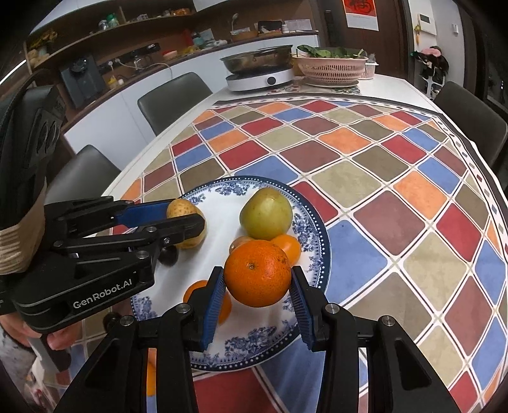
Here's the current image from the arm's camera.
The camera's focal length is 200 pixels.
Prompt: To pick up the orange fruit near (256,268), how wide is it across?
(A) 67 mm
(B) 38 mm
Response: (B)

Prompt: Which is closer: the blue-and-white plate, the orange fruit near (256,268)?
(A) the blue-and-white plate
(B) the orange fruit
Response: (B)

